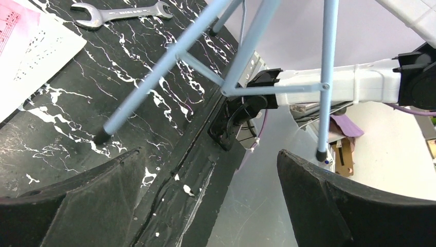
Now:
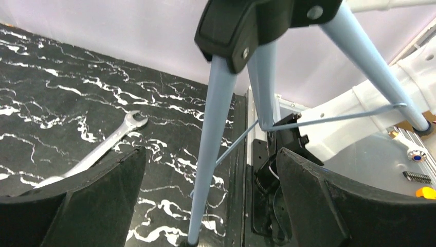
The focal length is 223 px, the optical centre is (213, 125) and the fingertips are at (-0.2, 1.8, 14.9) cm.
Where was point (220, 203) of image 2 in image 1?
[196, 103]
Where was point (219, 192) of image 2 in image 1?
[198, 96]
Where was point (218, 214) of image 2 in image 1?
[191, 109]
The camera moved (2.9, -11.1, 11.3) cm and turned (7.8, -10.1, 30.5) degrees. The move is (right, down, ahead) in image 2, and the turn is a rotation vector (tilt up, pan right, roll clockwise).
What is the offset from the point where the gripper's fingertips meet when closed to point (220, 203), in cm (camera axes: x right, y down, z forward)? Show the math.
In image 1: (196, 103)
Lens distortion: small
Without the rotation = (196, 103) rotated by (-7.8, 10.1, -30.5) degrees = (233, 133)
Parallax in y = 133 − 203 = -70 px
Pixels from centre = 133 − 125 = 8 px
Depth = (focal length × move down − pixels from centre × move ahead) ÷ parallax = (223 × (-11.1) − 8 × 11.3) ÷ (-70) = (-2475.3 − 90.4) ÷ (-70) = -2565.7 ÷ (-70) = 36.7 cm
Right of the camera = (x − centre x) × depth ÷ focal length = (220 − 213) × 36.7 ÷ 223 = 1.2 cm
Down from the camera = (y − centre y) × depth ÷ focal length = (203 − 125) × 36.7 ÷ 223 = 12.8 cm
Offset = (right, down, depth) − fingertips = (1.2, 12.8, 36.7) − (-0.2, 1.8, 14.9) = (1.4, 11.0, 21.8) cm
Between the fingers? no
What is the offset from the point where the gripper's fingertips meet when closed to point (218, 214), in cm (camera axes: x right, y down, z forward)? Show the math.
In image 1: (191, 109)
Lens distortion: small
Without the rotation = (191, 109) rotated by (-7.8, 10.1, -30.5) degrees = (231, 141)
Parallax in y = 141 − 214 = -73 px
Pixels from centre = 141 − 125 = 16 px
Depth = (focal length × move down − pixels from centre × move ahead) ÷ parallax = (223 × (-11.1) − 16 × 11.3) ÷ (-73) = (-2475.3 − 180.8) ÷ (-73) = -2656.1 ÷ (-73) = 36.4 cm
Right of the camera = (x − centre x) × depth ÷ focal length = (218 − 213) × 36.4 ÷ 223 = 0.8 cm
Down from the camera = (y − centre y) × depth ÷ focal length = (214 − 125) × 36.4 ÷ 223 = 14.5 cm
Offset = (right, down, depth) − fingertips = (0.8, 14.5, 36.4) − (-0.2, 1.8, 14.9) = (1.0, 12.7, 21.5) cm
Between the fingers? no
